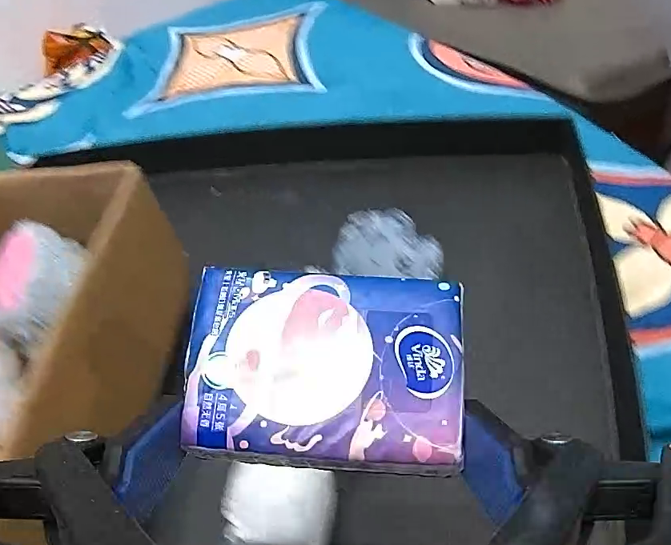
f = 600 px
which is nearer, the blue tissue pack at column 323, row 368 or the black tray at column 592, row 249 the blue tissue pack
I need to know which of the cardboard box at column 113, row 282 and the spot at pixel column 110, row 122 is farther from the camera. the spot at pixel column 110, row 122
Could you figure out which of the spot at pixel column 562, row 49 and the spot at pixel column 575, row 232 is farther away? the spot at pixel column 562, row 49
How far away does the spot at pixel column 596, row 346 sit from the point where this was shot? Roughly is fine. around 28 centimeters
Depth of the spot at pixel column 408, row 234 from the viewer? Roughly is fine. around 33 centimeters
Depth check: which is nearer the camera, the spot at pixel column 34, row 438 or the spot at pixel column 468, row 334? the spot at pixel column 34, row 438
